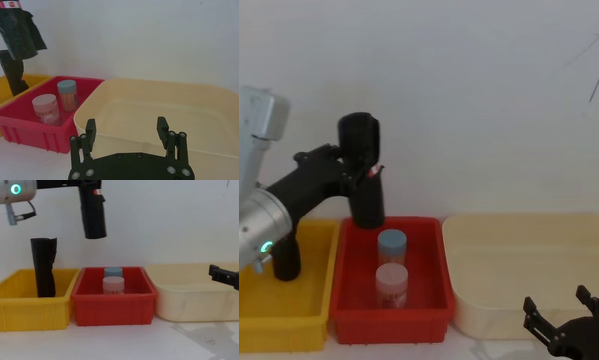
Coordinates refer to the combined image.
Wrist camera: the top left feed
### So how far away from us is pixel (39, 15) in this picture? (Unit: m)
approx. 0.444 m

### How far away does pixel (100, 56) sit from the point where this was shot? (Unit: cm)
approx. 45.8 cm

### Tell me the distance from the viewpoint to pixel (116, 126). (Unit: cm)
approx. 37.8 cm

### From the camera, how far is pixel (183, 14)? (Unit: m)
approx. 0.367 m

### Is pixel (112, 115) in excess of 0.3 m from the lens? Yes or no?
yes

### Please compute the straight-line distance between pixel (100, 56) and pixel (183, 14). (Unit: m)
approx. 0.253 m

